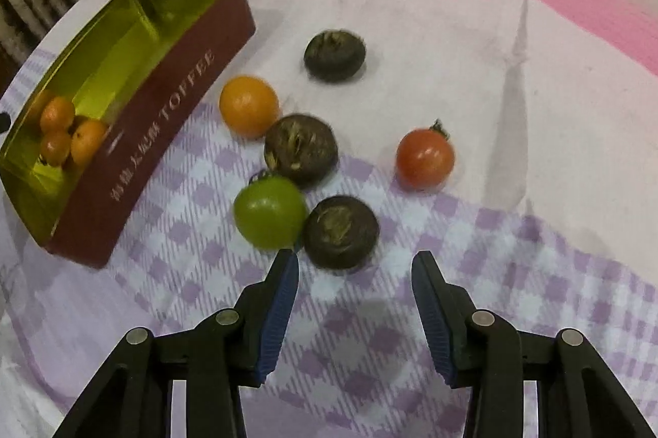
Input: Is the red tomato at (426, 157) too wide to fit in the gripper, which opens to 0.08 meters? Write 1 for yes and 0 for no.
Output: 0
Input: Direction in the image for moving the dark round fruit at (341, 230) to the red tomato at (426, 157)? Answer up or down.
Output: up
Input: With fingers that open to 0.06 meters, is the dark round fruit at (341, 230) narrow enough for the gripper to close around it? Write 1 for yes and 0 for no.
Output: 1
